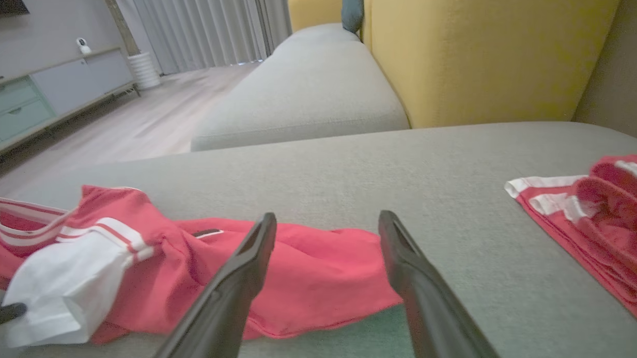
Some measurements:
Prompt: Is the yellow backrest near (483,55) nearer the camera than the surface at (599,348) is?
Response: No

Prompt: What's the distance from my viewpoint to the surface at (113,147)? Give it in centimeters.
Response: It's about 166.9 cm away.

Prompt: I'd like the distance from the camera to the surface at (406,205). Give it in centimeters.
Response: The surface at (406,205) sits about 25.5 cm away.

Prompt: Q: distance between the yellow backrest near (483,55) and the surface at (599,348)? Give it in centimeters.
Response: Around 46.5 cm.

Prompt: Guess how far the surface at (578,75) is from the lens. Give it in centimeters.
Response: The depth is 45.4 cm.

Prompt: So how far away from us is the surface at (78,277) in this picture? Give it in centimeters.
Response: Maybe 19.8 cm.

